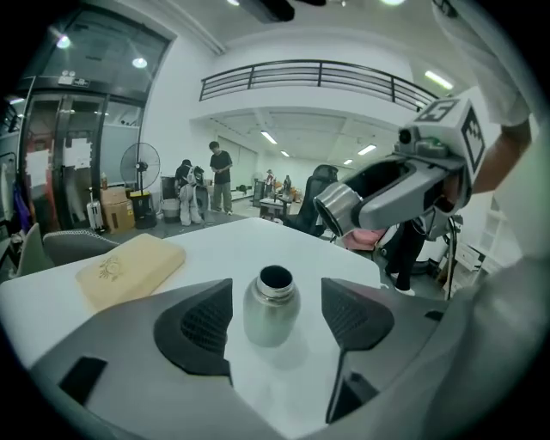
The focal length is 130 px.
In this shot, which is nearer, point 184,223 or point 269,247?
point 269,247

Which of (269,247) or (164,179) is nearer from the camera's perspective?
(269,247)

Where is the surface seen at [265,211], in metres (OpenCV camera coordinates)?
(-0.277, -0.153, 2.762)

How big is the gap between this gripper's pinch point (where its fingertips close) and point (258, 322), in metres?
0.071

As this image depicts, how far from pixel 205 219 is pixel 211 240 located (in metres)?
2.422

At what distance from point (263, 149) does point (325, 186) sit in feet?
15.317

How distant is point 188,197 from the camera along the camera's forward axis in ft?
6.447

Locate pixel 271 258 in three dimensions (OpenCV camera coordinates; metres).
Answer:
(-0.017, 0.113, 0.363)

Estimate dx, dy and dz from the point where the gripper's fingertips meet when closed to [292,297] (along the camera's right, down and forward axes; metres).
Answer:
(0.008, 0.033, 0.019)

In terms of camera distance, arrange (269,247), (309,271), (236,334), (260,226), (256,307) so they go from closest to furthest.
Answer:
(256,307), (236,334), (309,271), (269,247), (260,226)

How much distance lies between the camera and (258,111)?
224.8 cm

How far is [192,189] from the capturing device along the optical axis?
1.957 meters

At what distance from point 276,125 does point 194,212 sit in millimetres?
3245

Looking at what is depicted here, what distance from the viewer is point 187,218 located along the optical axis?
2.041 metres

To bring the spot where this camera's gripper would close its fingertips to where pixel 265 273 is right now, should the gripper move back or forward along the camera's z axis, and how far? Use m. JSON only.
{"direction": "forward", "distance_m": 0.031}

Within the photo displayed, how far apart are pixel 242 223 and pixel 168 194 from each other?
8.738 ft

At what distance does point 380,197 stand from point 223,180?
3071 millimetres

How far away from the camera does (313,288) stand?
0.886 feet

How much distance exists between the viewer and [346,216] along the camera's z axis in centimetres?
11.0

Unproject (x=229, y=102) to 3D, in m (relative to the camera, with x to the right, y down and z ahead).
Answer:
(-1.074, -2.553, 2.174)

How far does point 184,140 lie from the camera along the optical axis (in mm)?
2556

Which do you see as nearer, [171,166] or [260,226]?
[260,226]

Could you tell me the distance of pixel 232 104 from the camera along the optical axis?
2.169 metres

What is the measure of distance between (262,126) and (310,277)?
4.268 meters

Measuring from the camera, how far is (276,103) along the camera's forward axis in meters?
1.971

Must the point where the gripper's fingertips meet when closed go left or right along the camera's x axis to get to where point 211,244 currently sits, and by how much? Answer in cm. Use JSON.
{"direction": "left", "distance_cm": 21.6}

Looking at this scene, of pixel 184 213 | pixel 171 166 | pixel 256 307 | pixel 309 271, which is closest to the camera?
pixel 256 307
